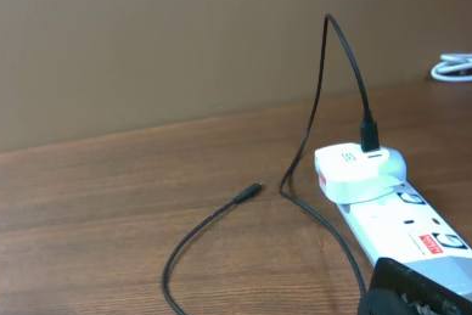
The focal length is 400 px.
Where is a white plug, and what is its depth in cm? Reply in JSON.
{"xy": [360, 175], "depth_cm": 33.0}
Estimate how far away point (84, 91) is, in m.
0.63
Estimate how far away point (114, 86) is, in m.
0.62
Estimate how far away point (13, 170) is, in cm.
61.1
